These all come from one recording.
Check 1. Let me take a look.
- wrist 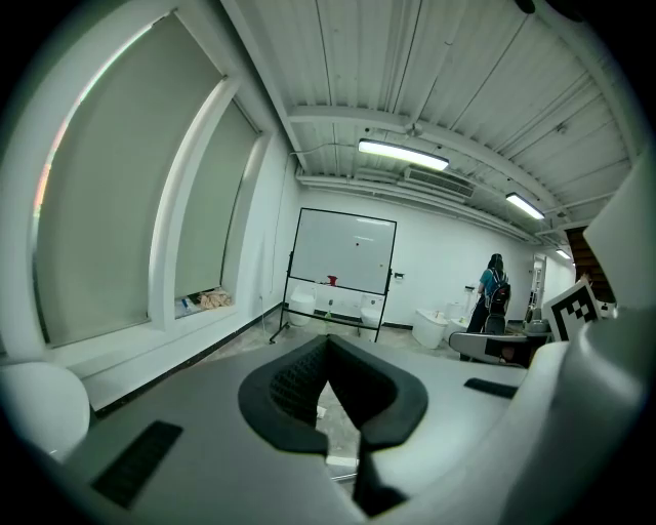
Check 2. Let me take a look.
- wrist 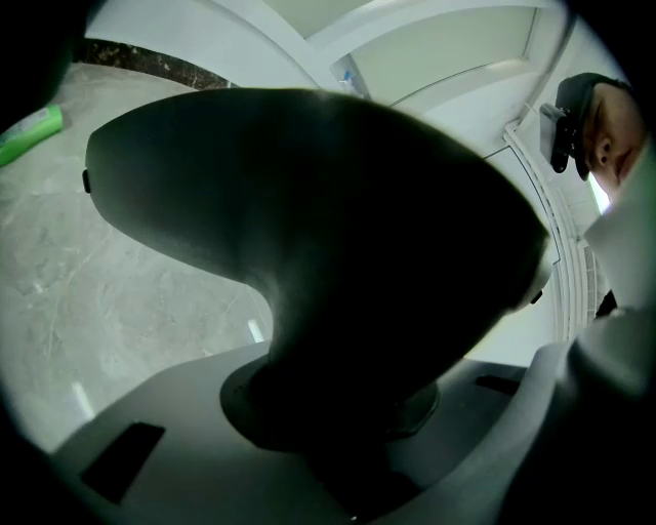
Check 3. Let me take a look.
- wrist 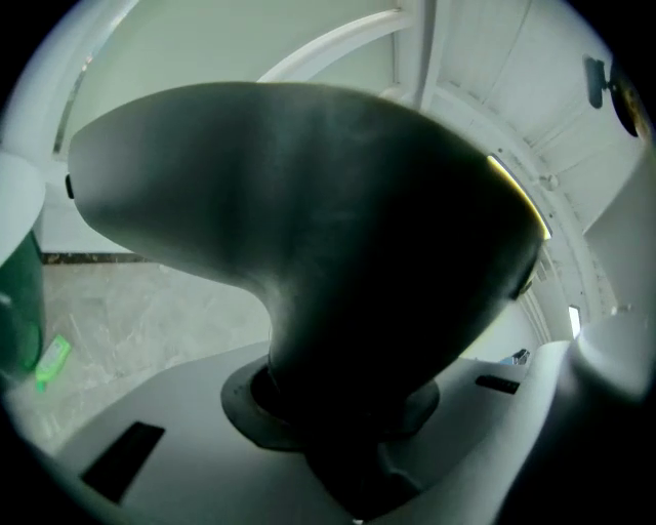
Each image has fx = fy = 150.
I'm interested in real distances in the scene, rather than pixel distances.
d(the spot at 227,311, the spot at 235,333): 0.18 meters
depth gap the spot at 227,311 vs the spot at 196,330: 0.27 meters
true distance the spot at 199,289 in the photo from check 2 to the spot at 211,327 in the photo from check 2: 0.07 meters
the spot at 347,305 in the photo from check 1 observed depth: 3.08 meters
